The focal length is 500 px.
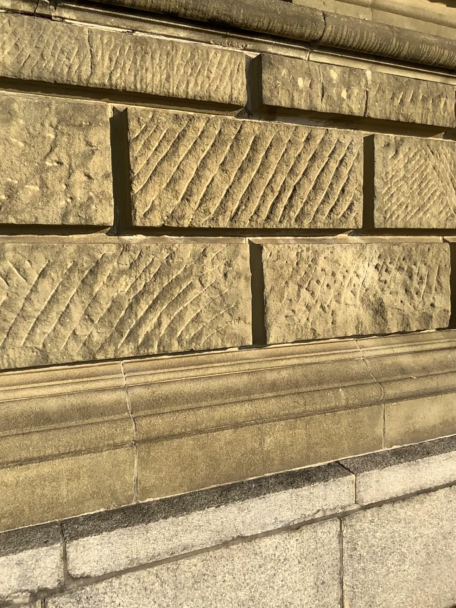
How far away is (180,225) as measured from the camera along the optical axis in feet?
6.61

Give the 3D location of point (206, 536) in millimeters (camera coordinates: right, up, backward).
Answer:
(-75, -879, -1852)

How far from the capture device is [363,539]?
2.16 metres

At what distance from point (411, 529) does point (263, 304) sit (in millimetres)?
1225

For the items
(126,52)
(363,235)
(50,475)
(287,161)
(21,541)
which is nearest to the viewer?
(21,541)

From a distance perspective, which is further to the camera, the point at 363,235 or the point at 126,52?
the point at 363,235

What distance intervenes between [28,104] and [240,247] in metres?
0.94

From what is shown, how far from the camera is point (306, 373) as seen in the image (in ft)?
7.54

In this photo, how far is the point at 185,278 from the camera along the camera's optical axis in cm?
203

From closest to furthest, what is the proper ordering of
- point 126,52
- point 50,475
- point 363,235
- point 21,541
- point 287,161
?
point 21,541
point 50,475
point 126,52
point 287,161
point 363,235

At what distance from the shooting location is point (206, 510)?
1.85 m

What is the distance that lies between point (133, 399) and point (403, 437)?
133 cm

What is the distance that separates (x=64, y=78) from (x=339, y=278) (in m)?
1.42

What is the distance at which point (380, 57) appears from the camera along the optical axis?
2.43 m

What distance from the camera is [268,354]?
2270mm

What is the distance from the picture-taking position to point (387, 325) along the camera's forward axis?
251 centimetres

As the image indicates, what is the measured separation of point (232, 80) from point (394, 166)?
35.3 inches

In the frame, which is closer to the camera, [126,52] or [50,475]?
[50,475]

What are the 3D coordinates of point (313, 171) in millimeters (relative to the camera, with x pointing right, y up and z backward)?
(383, 560, -2236)

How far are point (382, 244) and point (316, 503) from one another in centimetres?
124

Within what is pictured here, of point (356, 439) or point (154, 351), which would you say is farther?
point (356, 439)

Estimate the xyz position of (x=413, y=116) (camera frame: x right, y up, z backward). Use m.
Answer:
(0.90, 0.88, -2.45)

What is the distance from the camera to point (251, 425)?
208 cm
